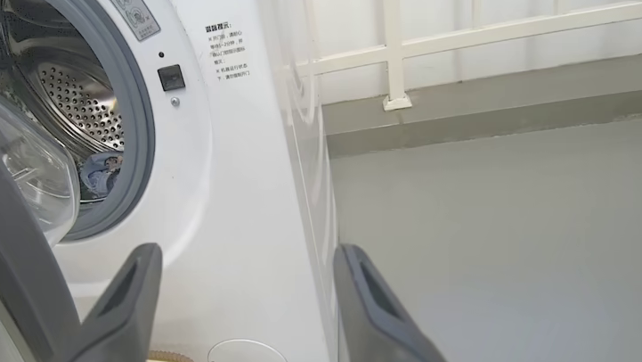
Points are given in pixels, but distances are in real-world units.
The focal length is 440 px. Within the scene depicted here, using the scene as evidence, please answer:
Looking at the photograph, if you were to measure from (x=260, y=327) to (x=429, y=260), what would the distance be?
1.123ft

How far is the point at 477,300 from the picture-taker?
0.662 m

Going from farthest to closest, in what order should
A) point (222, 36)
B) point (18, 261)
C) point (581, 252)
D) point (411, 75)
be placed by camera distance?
point (411, 75), point (581, 252), point (222, 36), point (18, 261)

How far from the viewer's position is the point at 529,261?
2.342 feet

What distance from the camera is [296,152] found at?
1.387 feet

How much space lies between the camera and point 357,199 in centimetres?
89.5

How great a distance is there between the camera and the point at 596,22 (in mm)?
1001

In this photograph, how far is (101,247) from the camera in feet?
1.590

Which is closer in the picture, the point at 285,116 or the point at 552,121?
the point at 285,116

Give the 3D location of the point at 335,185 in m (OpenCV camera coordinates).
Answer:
(0.031, 0.010, 0.952)

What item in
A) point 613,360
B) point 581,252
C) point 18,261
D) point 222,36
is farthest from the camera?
point 581,252

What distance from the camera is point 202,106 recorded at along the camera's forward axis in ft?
1.263

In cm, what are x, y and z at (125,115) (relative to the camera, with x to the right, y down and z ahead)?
(-18.3, -6.3, 38.9)

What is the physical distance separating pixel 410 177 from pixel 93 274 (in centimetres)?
64.6

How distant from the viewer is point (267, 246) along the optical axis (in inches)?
17.38

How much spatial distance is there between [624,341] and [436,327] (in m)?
0.208

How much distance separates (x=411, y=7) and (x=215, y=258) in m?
0.767

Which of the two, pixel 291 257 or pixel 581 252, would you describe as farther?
pixel 581 252

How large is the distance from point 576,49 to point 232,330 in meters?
0.974

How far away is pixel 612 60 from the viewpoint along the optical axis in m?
1.077

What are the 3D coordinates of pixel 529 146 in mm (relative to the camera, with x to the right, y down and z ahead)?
(422, -71, 980)

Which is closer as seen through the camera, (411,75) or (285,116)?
(285,116)

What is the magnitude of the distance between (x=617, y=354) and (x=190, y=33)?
59.2 cm
